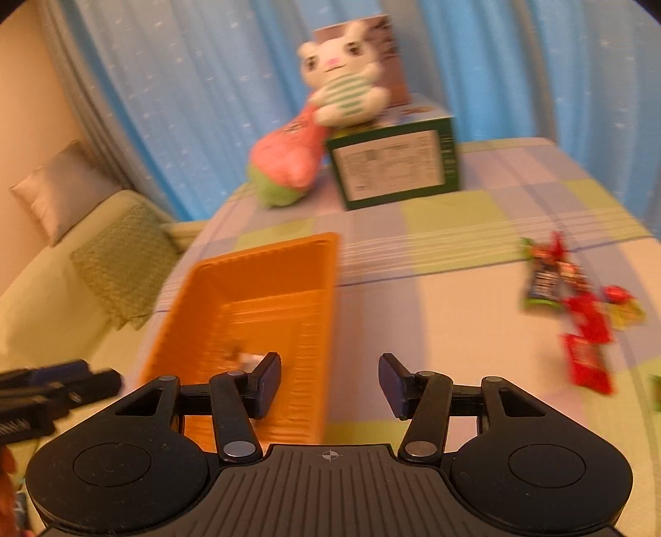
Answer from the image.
Which has the larger distance to the camera, the surface at (x=470, y=70) or the surface at (x=486, y=361)? Answer in a sentence.
The surface at (x=470, y=70) is more distant.

Which has the larger distance to the camera, the surface at (x=362, y=272) or the surface at (x=104, y=376)? Answer in a sentence.
The surface at (x=362, y=272) is more distant.

Which has the larger distance to the camera, the surface at (x=350, y=24) or the surface at (x=573, y=229)? Answer in a sentence.
The surface at (x=350, y=24) is more distant.

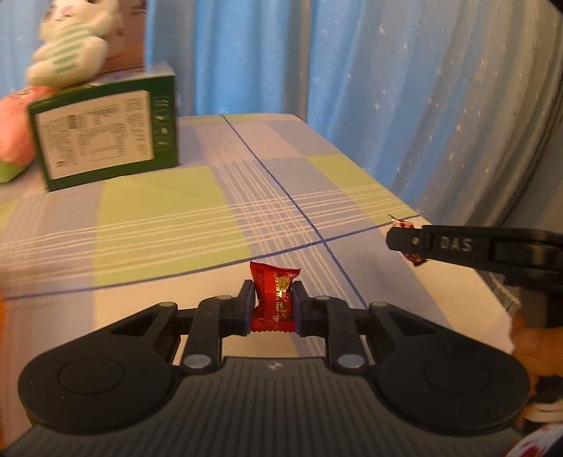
Which has the larger distance to the camera, the surface at (x=165, y=380) or the surface at (x=248, y=132)? Answer in a sentence.
The surface at (x=248, y=132) is more distant.

Which has the larger distance to the camera, the surface at (x=319, y=187) or the surface at (x=460, y=204)? Answer in a sentence.
The surface at (x=460, y=204) is more distant.

Which has the larger distance to the camera, the surface at (x=316, y=16) or the surface at (x=84, y=244)? Answer in a sentence.
The surface at (x=316, y=16) is more distant.

